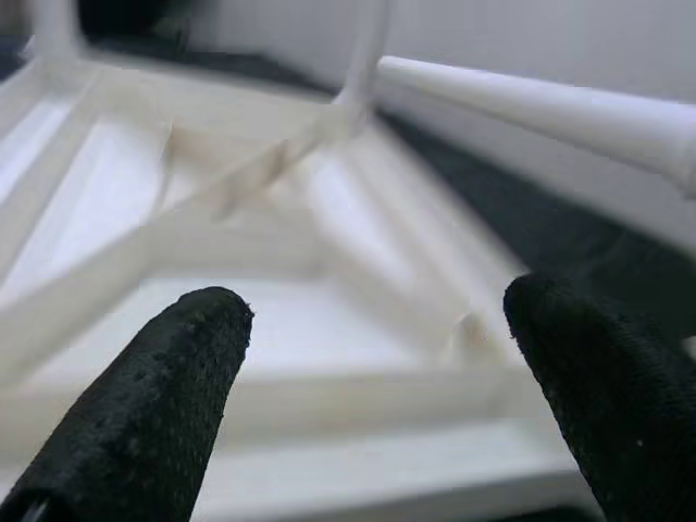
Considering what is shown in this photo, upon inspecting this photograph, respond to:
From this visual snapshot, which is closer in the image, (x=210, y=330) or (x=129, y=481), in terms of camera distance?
(x=129, y=481)

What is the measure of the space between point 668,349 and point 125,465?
7.8 cm

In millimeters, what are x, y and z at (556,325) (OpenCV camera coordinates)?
(38, 12, 83)

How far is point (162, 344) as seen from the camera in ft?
0.227

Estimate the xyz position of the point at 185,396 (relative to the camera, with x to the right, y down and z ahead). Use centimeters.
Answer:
(-2.6, 2.1, 6.8)

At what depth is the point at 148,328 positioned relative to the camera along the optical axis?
2.95 inches

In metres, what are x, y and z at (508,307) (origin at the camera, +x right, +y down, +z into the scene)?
(0.036, 0.011, 0.102)

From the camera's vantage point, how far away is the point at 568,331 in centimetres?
7.9

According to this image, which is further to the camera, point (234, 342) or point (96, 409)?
point (234, 342)

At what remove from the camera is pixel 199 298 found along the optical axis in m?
0.085

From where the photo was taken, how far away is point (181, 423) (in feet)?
0.217

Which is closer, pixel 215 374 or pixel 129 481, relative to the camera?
pixel 129 481

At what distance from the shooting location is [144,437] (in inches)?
2.28

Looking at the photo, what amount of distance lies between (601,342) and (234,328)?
0.068m

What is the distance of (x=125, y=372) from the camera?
6.3 cm

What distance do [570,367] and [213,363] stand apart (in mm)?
64

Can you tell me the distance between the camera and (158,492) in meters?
0.060

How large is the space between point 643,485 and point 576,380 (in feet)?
0.058

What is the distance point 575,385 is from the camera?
7.6 cm
